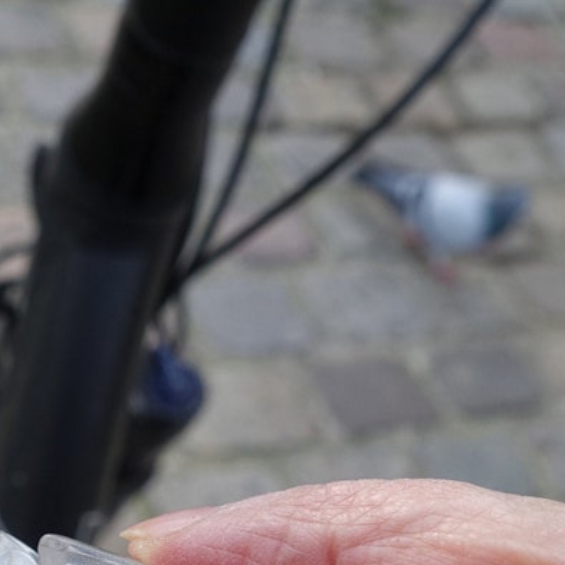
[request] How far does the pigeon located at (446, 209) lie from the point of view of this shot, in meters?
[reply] Looks like 2.546 meters.
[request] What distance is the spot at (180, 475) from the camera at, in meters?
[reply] I'd say 2.170 meters.
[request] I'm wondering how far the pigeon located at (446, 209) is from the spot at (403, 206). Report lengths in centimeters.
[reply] They're about 9.4 centimeters apart.
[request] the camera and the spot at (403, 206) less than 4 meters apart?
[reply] Yes
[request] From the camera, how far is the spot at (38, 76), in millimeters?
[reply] That's 2678 millimeters.
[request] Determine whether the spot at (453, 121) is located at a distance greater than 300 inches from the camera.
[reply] No
